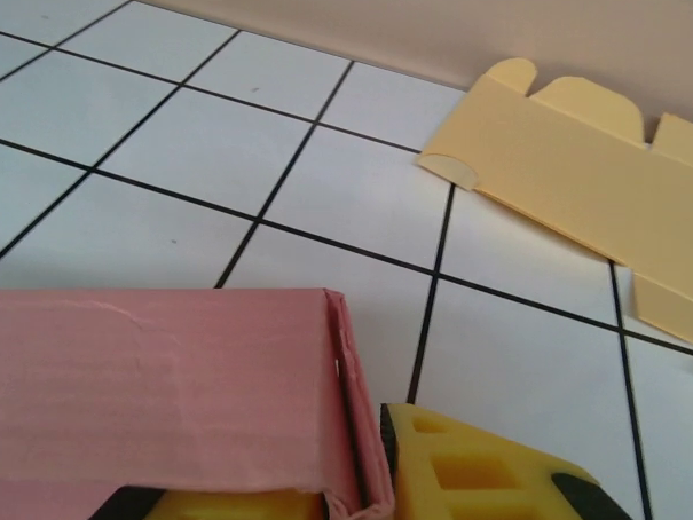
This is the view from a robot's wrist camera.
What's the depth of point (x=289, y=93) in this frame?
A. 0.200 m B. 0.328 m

B

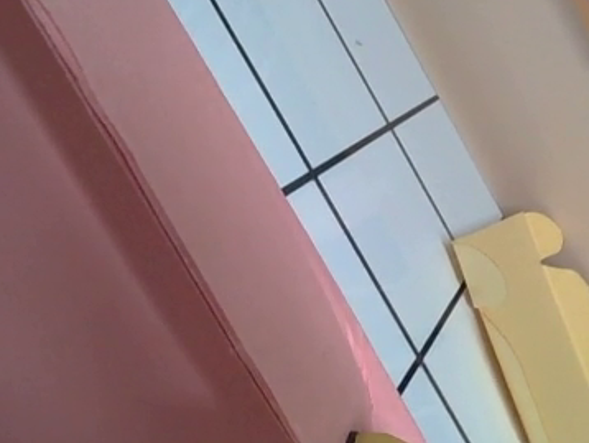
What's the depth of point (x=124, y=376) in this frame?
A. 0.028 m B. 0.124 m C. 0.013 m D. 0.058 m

B

